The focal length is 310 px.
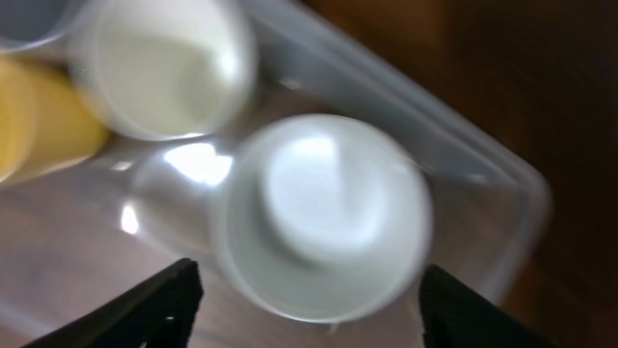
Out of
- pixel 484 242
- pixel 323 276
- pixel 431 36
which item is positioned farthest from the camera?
pixel 484 242

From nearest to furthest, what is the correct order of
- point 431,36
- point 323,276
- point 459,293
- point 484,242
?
1. point 459,293
2. point 323,276
3. point 431,36
4. point 484,242

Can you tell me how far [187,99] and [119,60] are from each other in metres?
0.06

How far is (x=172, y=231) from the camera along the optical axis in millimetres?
242

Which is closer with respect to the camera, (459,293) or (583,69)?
(459,293)

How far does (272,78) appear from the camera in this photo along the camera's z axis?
0.23 metres

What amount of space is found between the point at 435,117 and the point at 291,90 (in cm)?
11.2

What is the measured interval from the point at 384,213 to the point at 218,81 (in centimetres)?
14.8

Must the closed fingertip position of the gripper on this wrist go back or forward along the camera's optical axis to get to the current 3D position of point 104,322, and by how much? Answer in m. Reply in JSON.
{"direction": "back", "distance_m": 0.037}

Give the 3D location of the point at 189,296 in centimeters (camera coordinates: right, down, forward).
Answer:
(-3.3, 3.5, 8.9)

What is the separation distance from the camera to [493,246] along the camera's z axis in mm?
255

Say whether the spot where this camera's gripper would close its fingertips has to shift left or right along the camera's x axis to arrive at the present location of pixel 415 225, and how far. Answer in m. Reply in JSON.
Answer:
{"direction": "right", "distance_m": 0.064}

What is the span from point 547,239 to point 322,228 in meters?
0.19

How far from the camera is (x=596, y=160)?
250mm

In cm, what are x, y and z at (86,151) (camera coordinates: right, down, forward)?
(-15.2, -1.5, 21.5)

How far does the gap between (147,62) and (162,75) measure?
0.061 feet

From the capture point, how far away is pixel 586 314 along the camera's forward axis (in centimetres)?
26.5

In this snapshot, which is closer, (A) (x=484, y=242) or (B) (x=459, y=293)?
(B) (x=459, y=293)

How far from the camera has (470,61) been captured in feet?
0.78

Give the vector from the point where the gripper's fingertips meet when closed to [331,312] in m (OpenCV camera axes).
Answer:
(0.015, 0.049, 0.092)

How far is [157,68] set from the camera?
177 millimetres

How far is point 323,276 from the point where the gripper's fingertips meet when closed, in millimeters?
123

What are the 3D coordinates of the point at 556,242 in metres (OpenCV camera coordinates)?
(0.207, 0.057, 0.256)

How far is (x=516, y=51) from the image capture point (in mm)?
238

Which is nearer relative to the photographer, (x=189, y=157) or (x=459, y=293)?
(x=459, y=293)

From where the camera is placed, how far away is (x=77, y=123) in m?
0.19

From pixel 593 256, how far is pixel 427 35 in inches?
9.04
